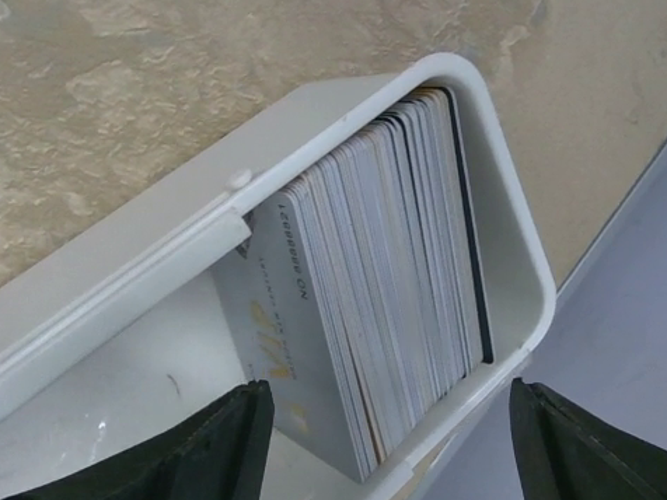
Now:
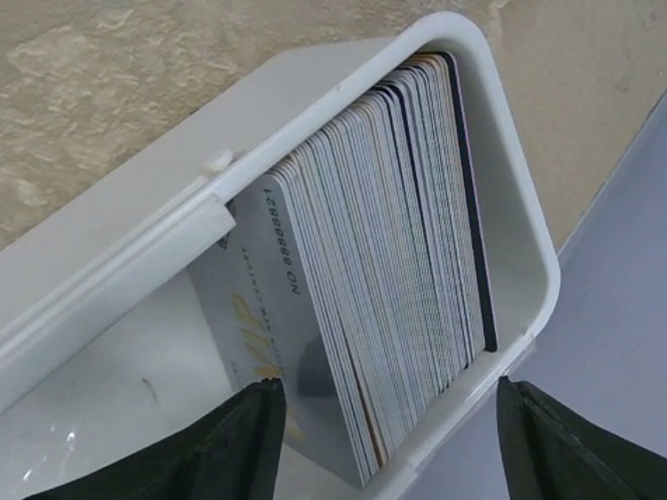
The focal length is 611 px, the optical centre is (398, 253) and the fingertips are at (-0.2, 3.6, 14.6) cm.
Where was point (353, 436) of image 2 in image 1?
[355, 435]
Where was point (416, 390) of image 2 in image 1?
[415, 395]
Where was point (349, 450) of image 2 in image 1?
[350, 447]
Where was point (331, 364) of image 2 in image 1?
[335, 367]
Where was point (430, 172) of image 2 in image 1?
[430, 194]
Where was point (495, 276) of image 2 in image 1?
[492, 292]
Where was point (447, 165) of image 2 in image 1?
[446, 188]
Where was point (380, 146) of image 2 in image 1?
[384, 169]
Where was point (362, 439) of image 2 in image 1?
[362, 438]
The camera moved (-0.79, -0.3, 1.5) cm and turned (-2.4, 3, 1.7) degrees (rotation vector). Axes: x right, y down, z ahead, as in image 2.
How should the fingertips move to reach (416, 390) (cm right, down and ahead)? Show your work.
Same point in image 1: (415, 395)
Lens distortion: small
With the camera's turn undone = (415, 395) rotated by (2.4, -3, -1.7) degrees = (387, 368)
Shift in x = 387 - 416 = -29 px
Pixels from centre = 387 - 398 = -11 px
Depth = (focal length * move right - pixels from centre * move ahead) / shift = (611 * (-0.79) - (-11) * 1.5) / (-29) = (-482.69 - (-16.5)) / (-29) = -466.19 / (-29) = 16.1 cm
Right of the camera = (x - centre x) * depth / focal length = (416 - 398) * 16.1 / 611 = 0.5 cm
Down from the camera = (y - centre y) * depth / focal length = (390 - 253) * 16.1 / 611 = 3.6 cm
Offset = (right, down, depth) - fingertips = (0.5, 3.6, 16.1) - (-0.2, 3.6, 14.6) = (0.7, 0.0, 1.5) cm
Would closing now pinch that exact spot? maybe
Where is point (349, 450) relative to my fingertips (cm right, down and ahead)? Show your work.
Same point in image 1: (350, 447)
Lens distortion: small
With the camera's turn undone = (350, 447) rotated by (2.4, -3, -1.7) degrees = (324, 422)
Shift in y = 422 - 450 = -28 px
Pixels from centre = 422 - 253 = 169 px
Depth = (focal length * move down - pixels from centre * move ahead) / shift = (611 * (-0.3) - 169 * 1.5) / (-28) = (-183.3 - 253.5) / (-28) = -436.8 / (-28) = 15.6 cm
Right of the camera = (x - centre x) * depth / focal length = (349 - 398) * 15.6 / 611 = -1.3 cm
Down from the camera = (y - centre y) * depth / focal length = (450 - 253) * 15.6 / 611 = 5.0 cm
Offset = (right, down, depth) - fingertips = (-1.3, 5.0, 15.6) - (-0.2, 3.6, 14.6) = (-1.1, 1.4, 1.0) cm
Would closing now pinch that exact spot? maybe
